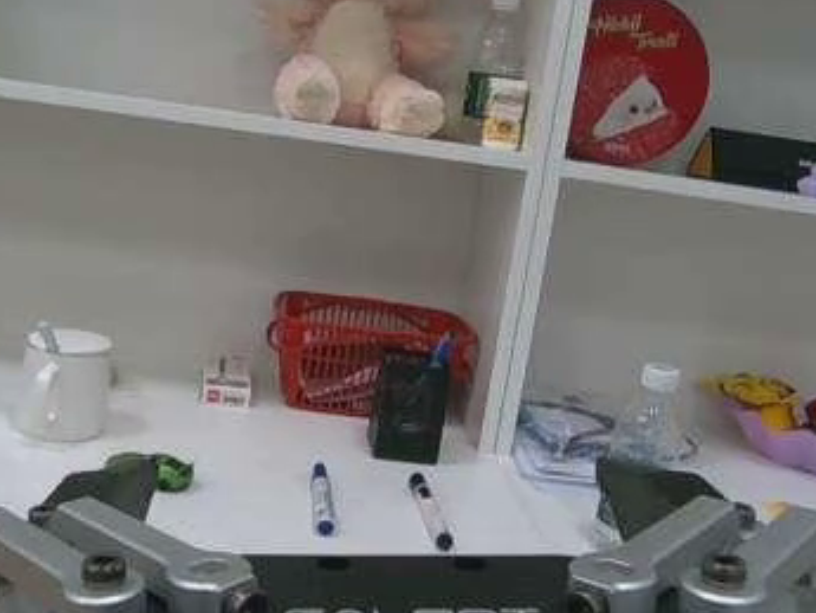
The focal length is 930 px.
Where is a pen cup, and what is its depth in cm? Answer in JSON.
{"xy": [405, 427], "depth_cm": 100.0}
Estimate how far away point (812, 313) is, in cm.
131.3
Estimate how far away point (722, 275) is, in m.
1.30
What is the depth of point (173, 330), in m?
1.28
